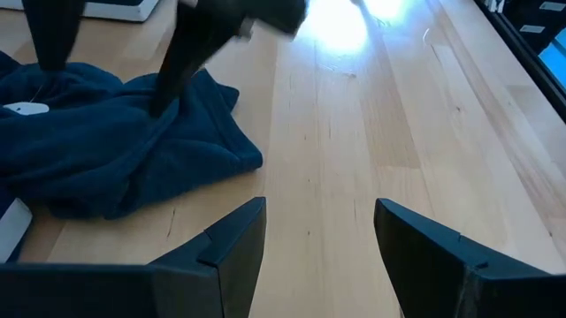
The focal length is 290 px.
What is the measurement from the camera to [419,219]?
3.26 inches

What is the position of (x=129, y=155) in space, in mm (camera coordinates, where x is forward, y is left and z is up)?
(197, 108, 5)

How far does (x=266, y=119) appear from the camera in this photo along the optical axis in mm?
280

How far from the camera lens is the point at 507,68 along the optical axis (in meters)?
0.369

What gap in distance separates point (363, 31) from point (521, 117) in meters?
0.217

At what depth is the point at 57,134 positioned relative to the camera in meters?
0.189

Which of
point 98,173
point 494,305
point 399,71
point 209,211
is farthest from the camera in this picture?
point 399,71

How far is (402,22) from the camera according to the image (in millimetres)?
415

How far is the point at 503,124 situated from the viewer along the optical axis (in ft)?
1.004

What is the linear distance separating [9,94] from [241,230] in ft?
0.824

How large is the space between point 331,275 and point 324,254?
1.5 cm

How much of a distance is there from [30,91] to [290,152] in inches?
8.30

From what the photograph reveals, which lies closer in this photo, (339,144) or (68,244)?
(68,244)

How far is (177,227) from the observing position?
209mm

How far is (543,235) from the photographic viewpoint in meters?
0.232

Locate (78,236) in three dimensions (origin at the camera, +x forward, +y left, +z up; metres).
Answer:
(0.199, 0.146, -0.052)

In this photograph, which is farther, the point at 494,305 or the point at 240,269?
the point at 240,269

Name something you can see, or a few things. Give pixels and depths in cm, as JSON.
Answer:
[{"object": "garment", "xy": [116, 151], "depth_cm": 19.8}]
